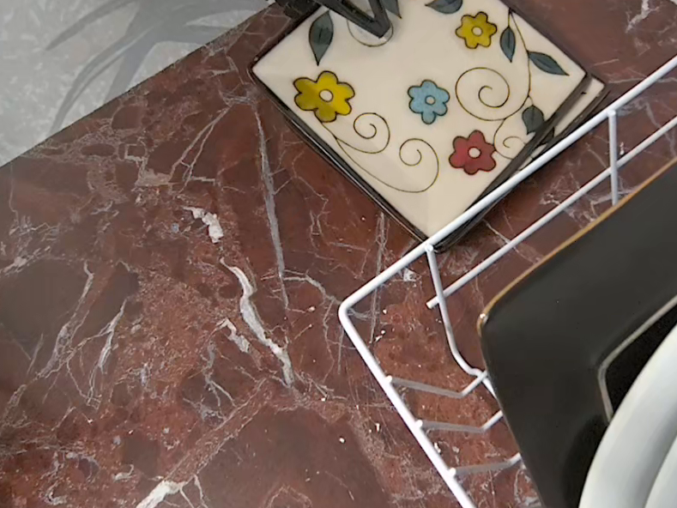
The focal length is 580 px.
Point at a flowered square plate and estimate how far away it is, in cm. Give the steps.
Location: (429, 110)
Edge pixels: (335, 162), (509, 8)
Span in the image = sqrt((509 - 335)^2 + (162 - 8)^2) = 232 px
Actual span: about 20.1 cm
Distance from the camera = focal length * actual span / span in the image = 580 * 20.1 / 232 = 50.2 cm
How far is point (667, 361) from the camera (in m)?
0.212
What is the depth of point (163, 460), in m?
0.411
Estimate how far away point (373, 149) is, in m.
0.484
